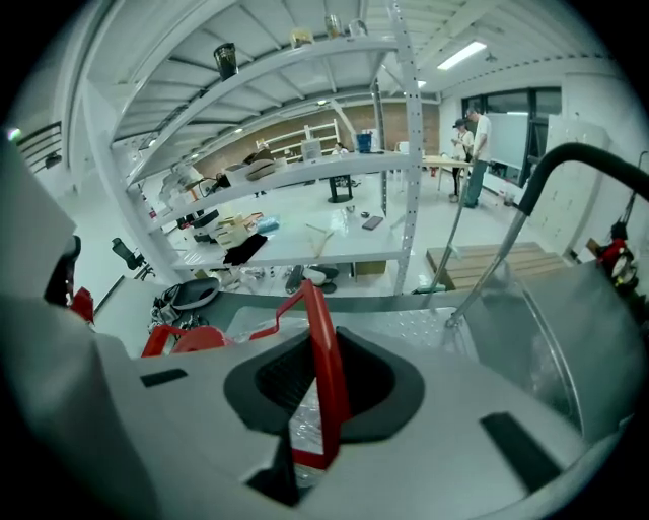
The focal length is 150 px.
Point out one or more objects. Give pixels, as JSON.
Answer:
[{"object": "red carry handle", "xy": [326, 355]}]

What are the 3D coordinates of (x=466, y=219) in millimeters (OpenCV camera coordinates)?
(2183, -534, 1866)

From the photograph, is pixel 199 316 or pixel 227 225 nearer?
pixel 199 316

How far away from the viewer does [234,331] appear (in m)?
0.641

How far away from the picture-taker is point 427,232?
1822mm

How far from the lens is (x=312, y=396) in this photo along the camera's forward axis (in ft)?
1.359

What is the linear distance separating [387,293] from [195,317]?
1.433 meters

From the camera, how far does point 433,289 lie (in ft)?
2.623

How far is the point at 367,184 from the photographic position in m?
3.797

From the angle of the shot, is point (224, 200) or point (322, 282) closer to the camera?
point (224, 200)

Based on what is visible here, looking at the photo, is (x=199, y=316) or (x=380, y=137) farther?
(x=199, y=316)

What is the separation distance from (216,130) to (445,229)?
8.952 ft

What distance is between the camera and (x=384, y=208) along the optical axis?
3.641ft

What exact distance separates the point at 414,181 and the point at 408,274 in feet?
3.489

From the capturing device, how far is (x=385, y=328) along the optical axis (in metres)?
0.549

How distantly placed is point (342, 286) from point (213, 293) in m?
1.019

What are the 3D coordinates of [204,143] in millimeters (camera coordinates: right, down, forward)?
(-1045, -939, 917)

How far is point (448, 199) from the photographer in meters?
2.487
